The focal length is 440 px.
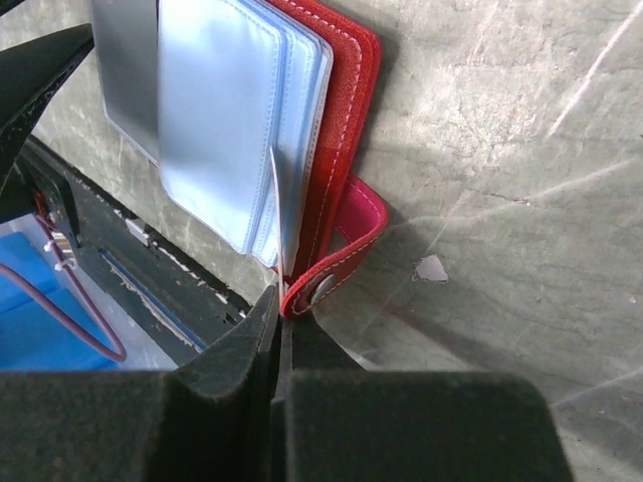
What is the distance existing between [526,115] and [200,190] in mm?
125

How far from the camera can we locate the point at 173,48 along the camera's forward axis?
0.475 feet

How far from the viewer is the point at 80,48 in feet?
0.658

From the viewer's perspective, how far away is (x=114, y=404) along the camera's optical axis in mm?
31

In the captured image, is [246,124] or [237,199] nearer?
[246,124]

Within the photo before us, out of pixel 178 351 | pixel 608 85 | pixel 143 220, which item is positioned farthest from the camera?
pixel 178 351

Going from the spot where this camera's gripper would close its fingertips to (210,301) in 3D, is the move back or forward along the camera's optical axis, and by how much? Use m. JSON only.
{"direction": "forward", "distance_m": 0.101}

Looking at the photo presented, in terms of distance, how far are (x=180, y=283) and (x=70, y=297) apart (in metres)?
0.359

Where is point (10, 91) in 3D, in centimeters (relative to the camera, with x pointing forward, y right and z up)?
(18.6, -13.9, 6.7)

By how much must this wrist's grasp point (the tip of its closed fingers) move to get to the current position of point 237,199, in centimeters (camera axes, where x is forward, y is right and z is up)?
(1.3, -1.9, 3.4)

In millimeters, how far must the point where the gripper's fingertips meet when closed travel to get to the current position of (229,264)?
75

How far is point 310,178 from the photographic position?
13.8 cm

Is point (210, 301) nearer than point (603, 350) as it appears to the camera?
No

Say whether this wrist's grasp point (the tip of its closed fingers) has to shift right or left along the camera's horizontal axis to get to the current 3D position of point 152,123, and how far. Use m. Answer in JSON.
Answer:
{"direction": "left", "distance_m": 0.069}

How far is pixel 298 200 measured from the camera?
0.143 meters

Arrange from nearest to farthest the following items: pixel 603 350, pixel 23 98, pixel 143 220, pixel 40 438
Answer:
pixel 40 438 → pixel 603 350 → pixel 23 98 → pixel 143 220

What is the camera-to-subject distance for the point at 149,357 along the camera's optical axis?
39.7 centimetres

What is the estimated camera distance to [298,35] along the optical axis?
111 millimetres

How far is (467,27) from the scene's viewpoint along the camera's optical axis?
9.3 cm

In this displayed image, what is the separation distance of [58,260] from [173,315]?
0.265 metres

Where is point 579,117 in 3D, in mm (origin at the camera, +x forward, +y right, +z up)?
(87, 50, 24)

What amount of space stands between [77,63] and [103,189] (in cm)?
12.7

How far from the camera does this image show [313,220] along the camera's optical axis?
147mm

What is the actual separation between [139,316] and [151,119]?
0.675 feet

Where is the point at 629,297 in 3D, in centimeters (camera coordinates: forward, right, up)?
(9.4, 6.5, -1.2)

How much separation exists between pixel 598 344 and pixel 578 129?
5.1 cm
